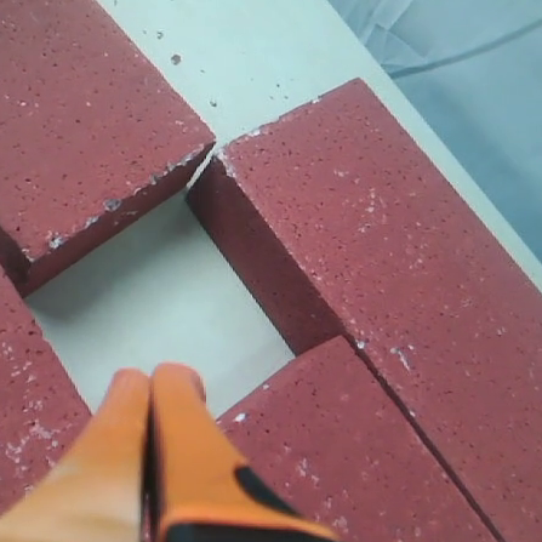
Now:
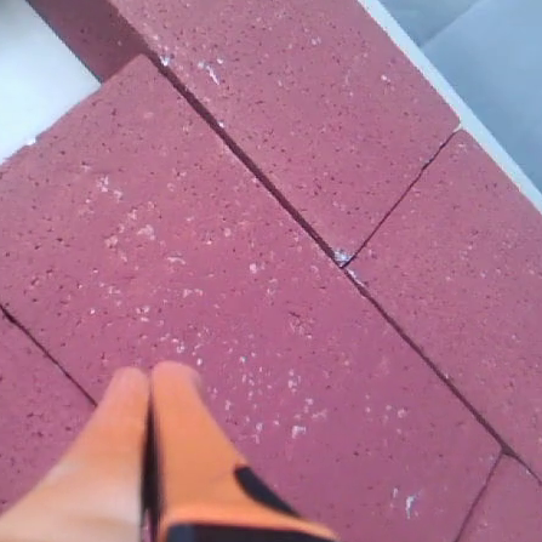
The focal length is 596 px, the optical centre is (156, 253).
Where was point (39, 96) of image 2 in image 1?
[227, 345]
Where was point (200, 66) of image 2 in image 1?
[393, 351]
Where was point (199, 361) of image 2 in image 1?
out of view
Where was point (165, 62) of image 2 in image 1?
[360, 345]
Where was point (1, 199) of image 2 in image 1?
hidden
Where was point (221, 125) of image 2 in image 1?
[412, 414]
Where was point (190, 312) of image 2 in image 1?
out of view
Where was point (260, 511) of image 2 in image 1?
on the gripper
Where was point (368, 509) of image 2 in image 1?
out of view
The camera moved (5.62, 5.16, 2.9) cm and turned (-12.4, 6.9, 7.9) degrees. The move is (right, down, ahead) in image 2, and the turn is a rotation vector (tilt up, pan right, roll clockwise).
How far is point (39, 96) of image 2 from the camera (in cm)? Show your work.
In image 1: (227, 345)
Lens distortion: small
Without the rotation = (227, 345) rotated by (12.4, -6.9, -7.9) degrees = (157, 210)
Parallax in x = 157 − 39 = 118 px
Pixels from centre = 157 − 156 = 1 px
Depth = (focal length × move right − pixels from centre × move ahead) ÷ parallax = (596 × 5.62 − 1 × 2.9) ÷ 118 = (3349.52 − 2.9) ÷ 118 = 3346.62 ÷ 118 = 28.4 cm
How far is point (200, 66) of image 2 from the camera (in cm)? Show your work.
In image 1: (393, 351)
Lens distortion: small
Without the rotation = (393, 351) rotated by (12.4, -6.9, -7.9) degrees = (314, 193)
Parallax in y = 193 − 66 = 127 px
Pixels from centre = 193 − 253 = -60 px
Depth = (focal length × move down − pixels from centre × move ahead) ÷ parallax = (596 × 5.16 − (-60) × 2.9) ÷ 127 = (3075.36 − (-174)) ÷ 127 = 3249.36 ÷ 127 = 25.6 cm
